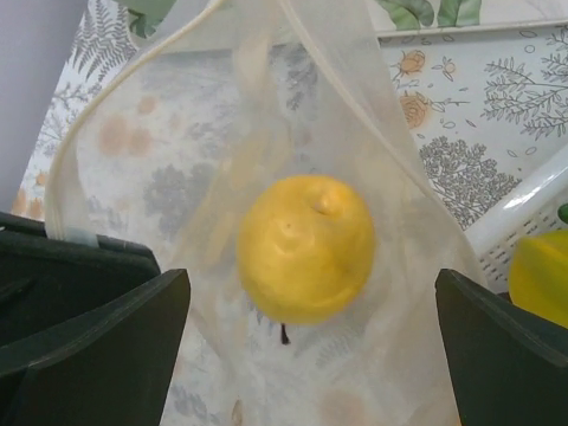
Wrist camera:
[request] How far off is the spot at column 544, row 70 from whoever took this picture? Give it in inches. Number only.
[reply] 12.2
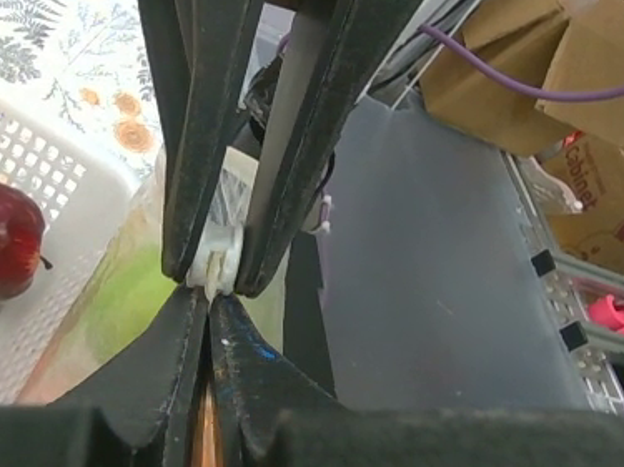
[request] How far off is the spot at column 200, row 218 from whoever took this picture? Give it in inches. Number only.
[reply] 4.8
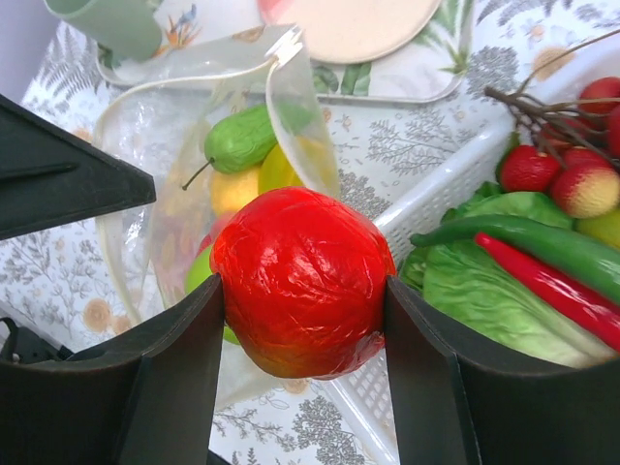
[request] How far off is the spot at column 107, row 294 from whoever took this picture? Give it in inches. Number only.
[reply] 18.1
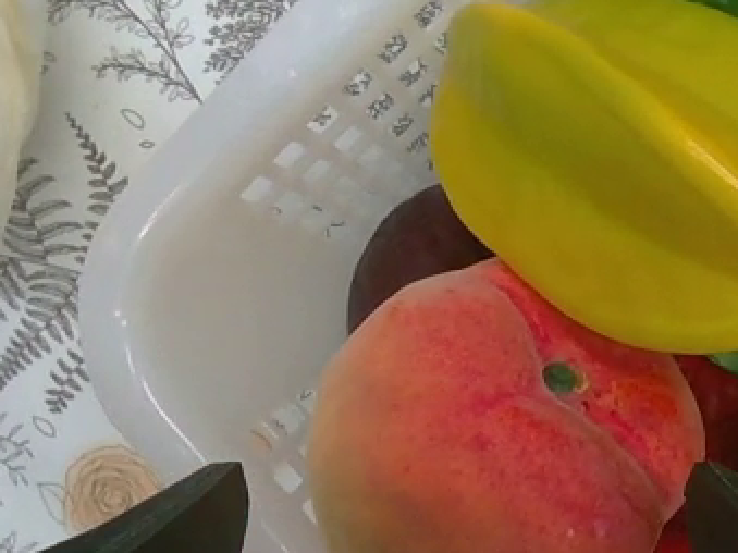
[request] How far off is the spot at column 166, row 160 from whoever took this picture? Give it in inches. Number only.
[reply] 7.1
